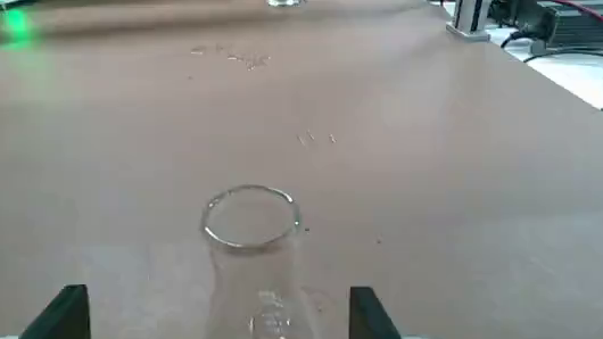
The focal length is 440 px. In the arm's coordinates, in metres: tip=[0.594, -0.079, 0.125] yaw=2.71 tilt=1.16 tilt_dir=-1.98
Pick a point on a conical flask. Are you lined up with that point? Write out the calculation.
Conical flask: pixel (252, 317)
Where the gripper would land if lowered straight down: below the picture
Offset right in the picture ~ 0.005 m
Offset up in the picture ~ 0.083 m
Picture right, in the arm's axes = (cos(yaw), sin(yaw)) = (cos(2.71), sin(2.71)) = (-0.908, 0.418)
Picture up, in the arm's axes = (-sin(yaw), cos(yaw)) = (-0.418, -0.908)
Move = offset right * picture right + offset up * picture up = 0.005 * (-0.908, 0.418) + 0.083 * (-0.418, -0.908) = (-0.039, -0.073) m
Goal = tip + move = (0.594, -0.079) + (-0.039, -0.073) = (0.555, -0.152) m
Length of the move = sqrt((-0.039)**2 + (-0.073)**2) = 0.083 m
Lined up (within 0.02 m)? 0.083 >= 0.02, so no
